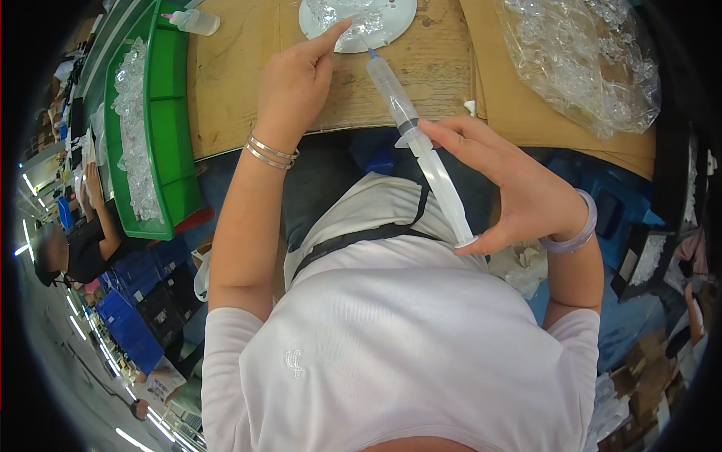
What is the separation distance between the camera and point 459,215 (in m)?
0.17

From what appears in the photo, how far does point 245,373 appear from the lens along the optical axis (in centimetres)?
13.0

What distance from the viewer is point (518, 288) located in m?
0.73

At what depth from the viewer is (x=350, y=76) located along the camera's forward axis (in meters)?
0.21

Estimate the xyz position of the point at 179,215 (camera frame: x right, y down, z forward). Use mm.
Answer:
(-281, -18, 255)

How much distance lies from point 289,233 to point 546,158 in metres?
1.00

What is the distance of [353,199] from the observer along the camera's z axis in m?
0.33

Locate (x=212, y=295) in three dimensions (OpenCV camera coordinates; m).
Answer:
(-0.184, 0.079, 0.216)

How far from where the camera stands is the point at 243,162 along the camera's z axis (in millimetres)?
188

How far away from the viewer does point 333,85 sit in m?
0.22

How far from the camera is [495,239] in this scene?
159 mm

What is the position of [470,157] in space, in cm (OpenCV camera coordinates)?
(7.0, -5.0, 14.7)

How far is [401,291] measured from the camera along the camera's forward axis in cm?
17.1
